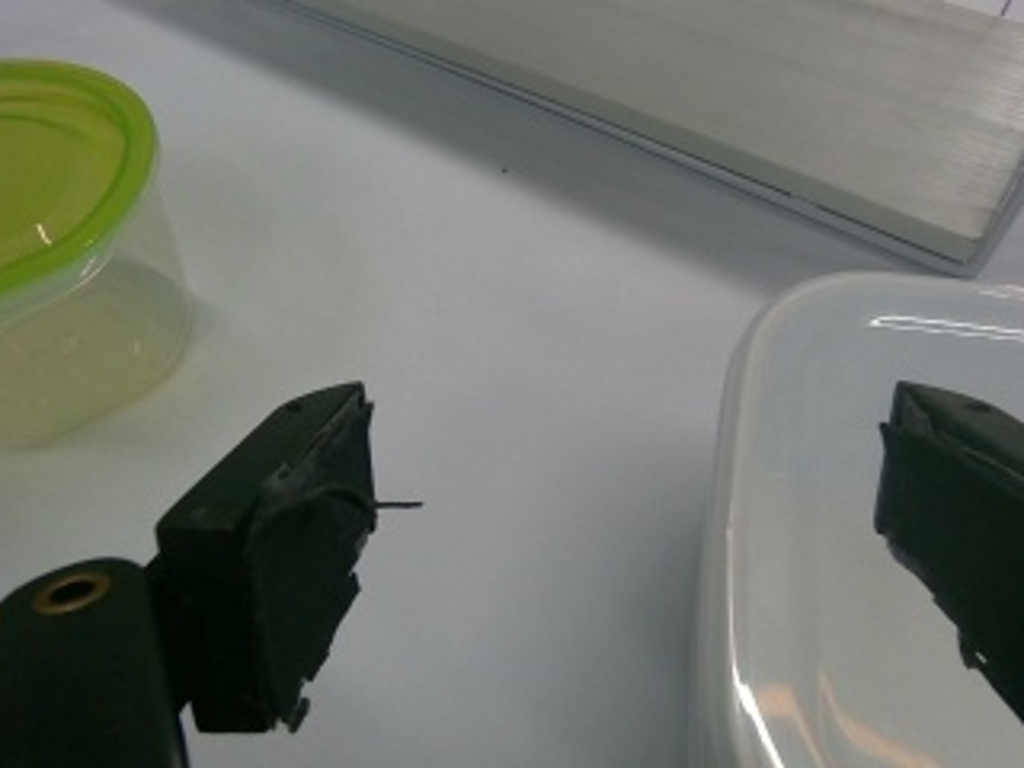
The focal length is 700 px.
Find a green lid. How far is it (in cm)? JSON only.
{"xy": [20, 136], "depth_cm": 18.1}
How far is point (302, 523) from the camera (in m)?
0.069
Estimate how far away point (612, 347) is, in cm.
21.3
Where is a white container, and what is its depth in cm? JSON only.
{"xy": [836, 686], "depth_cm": 15.5}
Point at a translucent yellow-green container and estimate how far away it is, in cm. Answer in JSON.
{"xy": [36, 283], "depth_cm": 14.8}
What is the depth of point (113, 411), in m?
0.201
